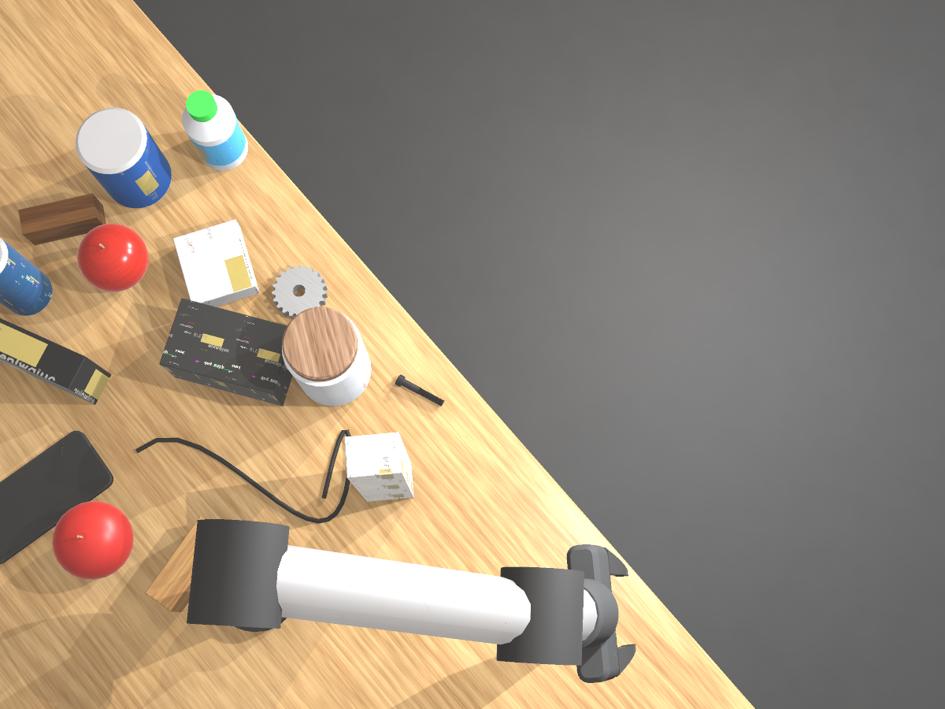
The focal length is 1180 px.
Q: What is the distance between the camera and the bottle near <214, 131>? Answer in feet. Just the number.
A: 4.1
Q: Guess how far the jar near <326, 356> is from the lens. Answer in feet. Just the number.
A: 3.8
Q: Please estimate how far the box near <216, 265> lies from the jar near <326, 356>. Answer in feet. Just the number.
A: 0.7
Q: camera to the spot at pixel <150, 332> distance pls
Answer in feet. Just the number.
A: 4.2
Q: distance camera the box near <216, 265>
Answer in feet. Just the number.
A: 4.2
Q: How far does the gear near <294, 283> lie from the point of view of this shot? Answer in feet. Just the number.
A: 4.2
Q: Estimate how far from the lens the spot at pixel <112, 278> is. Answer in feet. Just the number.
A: 4.1
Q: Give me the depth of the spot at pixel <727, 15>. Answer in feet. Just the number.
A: 7.2
